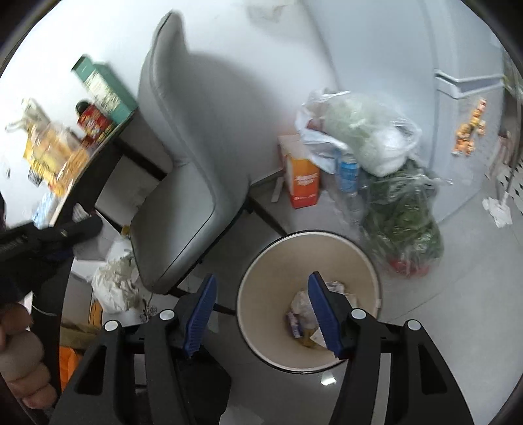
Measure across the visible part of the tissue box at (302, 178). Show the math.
Physical span ≈ 31.7 cm
Edges: (293, 134), (308, 206)
Span in the image = √((308 - 293)² + (206 - 134)²) = 74 px
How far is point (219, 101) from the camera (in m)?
0.653
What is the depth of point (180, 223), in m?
0.501
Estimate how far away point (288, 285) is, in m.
0.449
